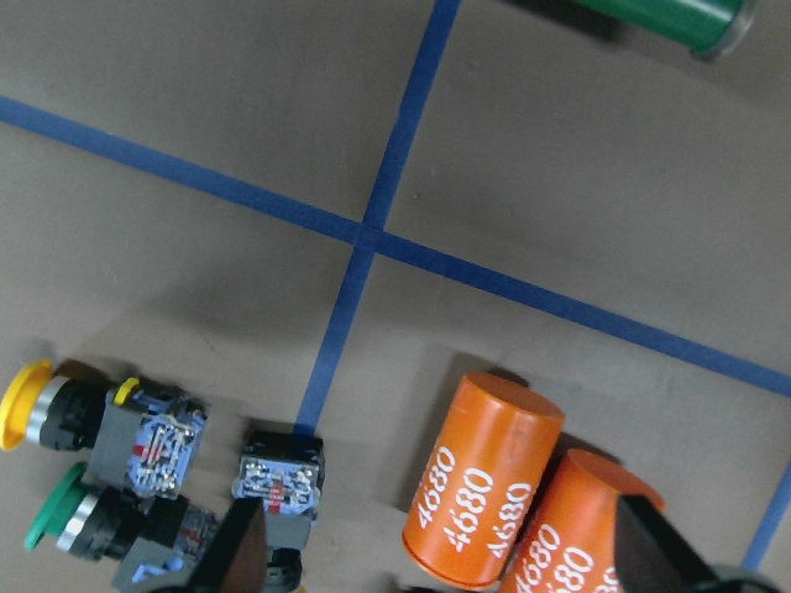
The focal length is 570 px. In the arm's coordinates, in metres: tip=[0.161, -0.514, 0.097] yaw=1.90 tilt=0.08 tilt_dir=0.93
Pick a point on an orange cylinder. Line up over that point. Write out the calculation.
Orange cylinder: at (501, 431)
Spot straight below the gripper: (415, 382)
Gap right in the picture ≈ 0.030 m
Gap up in the picture ≈ -0.007 m
Picture right, in the arm's axes = (cos(yaw), sin(yaw)) = (cos(1.90), sin(1.90)) = (-0.323, 0.946)
Picture up, in the arm's axes = (-sin(yaw), cos(yaw)) = (-0.946, -0.323)
Move = gap right × picture right + gap up × picture up = 0.030 × (-0.323, 0.946) + (-0.007) × (-0.946, -0.323) = (-0.003, 0.031) m
New position = tip + move = (0.161, -0.514) + (-0.003, 0.031) = (0.158, -0.483) m
Length of the move = √((-0.003)² + 0.031²) = 0.031 m
Lined up already (within 0.02 m)? 0.031 ≥ 0.02, so no
